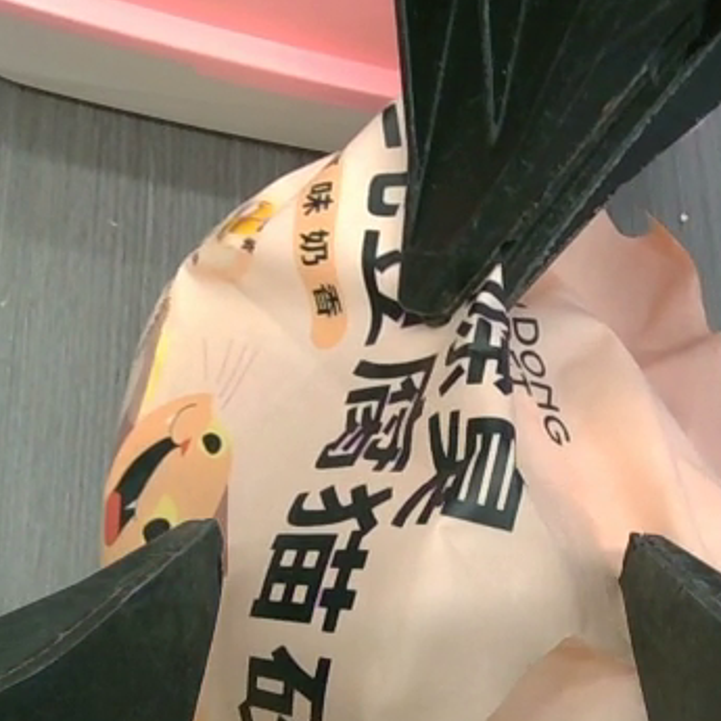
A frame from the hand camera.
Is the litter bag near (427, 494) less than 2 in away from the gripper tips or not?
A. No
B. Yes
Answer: B
